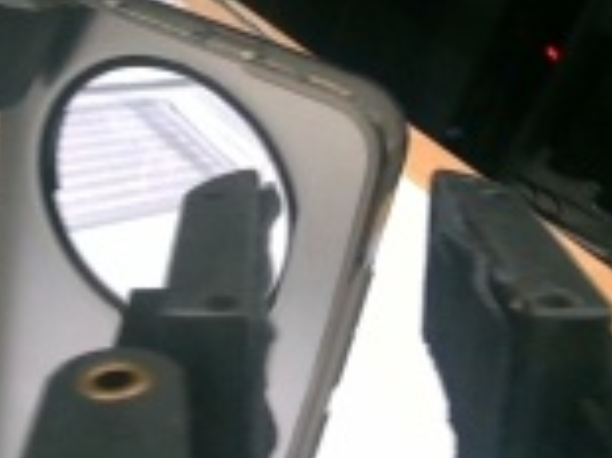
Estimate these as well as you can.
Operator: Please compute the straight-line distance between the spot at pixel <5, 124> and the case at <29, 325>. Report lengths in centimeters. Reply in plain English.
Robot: Just about 3.8cm.
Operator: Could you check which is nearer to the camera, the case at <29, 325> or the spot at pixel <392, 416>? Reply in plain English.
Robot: The case at <29, 325> is in front.
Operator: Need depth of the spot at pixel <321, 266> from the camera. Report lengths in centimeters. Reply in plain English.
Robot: It's 13.7cm away.
